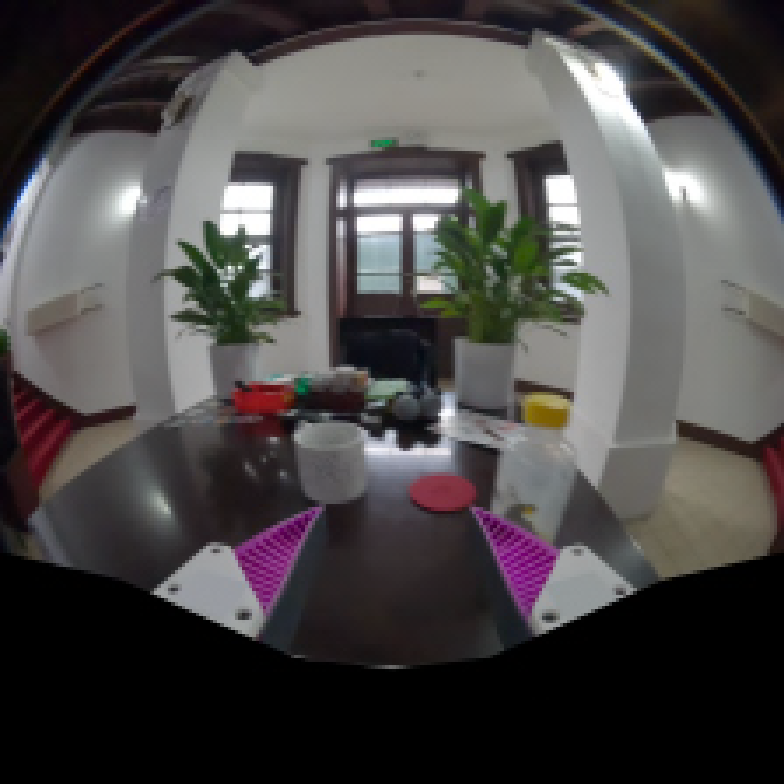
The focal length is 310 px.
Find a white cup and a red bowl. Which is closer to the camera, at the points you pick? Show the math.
White cup: pixel (330, 460), depth ≈ 34.4 cm
Red bowl: pixel (264, 400), depth ≈ 66.2 cm
Compare the depths: 34.4 < 66.2
Answer: white cup
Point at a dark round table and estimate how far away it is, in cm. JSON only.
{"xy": [211, 491], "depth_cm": 36.2}
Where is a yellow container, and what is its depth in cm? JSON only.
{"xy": [547, 411], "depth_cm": 20.5}
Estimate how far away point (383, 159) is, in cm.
280.3
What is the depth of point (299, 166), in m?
2.85
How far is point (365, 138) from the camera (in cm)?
274.1
